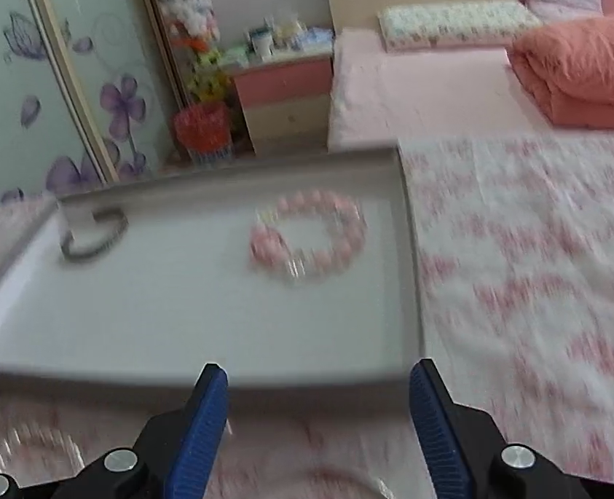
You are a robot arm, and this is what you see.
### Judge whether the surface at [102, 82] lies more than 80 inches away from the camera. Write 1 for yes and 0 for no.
0

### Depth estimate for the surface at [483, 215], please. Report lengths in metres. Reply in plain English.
The camera sees the surface at [483, 215] at a depth of 0.29 metres.

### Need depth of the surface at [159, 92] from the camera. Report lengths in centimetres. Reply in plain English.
The camera sees the surface at [159, 92] at a depth of 207 centimetres.

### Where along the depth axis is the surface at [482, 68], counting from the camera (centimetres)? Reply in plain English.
The distance from the camera to the surface at [482, 68] is 135 centimetres.

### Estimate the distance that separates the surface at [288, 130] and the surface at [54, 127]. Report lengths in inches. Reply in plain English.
From the surface at [288, 130] to the surface at [54, 127] it is 41 inches.

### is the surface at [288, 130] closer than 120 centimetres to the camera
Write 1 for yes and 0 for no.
0

